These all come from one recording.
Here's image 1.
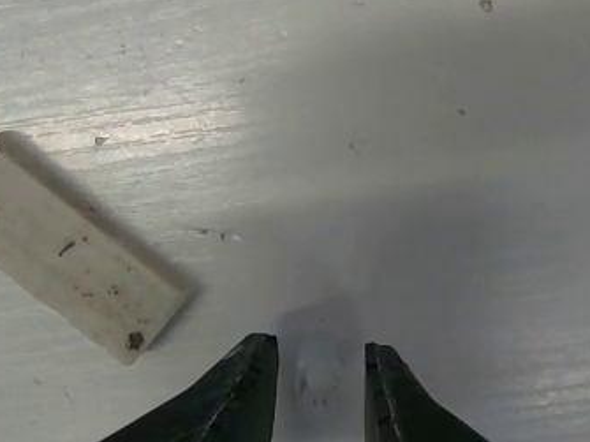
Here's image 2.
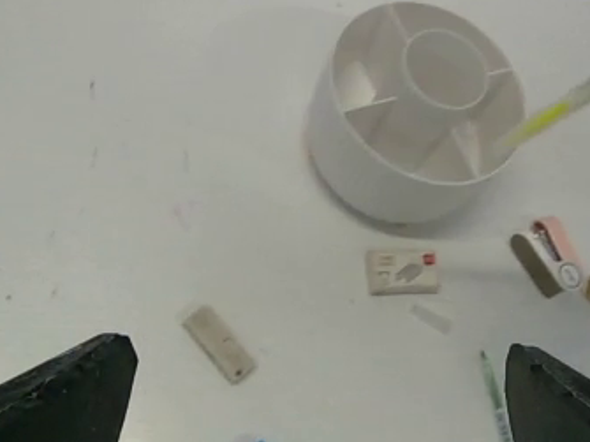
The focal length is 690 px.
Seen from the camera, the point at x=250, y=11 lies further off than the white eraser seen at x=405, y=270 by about 79 millimetres.
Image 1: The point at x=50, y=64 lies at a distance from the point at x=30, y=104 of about 9 millimetres.
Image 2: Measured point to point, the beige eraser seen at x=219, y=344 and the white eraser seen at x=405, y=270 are 150 millimetres apart.
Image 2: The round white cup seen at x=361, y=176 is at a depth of 480 millimetres.
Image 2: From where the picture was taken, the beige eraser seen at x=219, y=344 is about 464 millimetres away.
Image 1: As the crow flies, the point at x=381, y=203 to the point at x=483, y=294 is 32 millimetres.
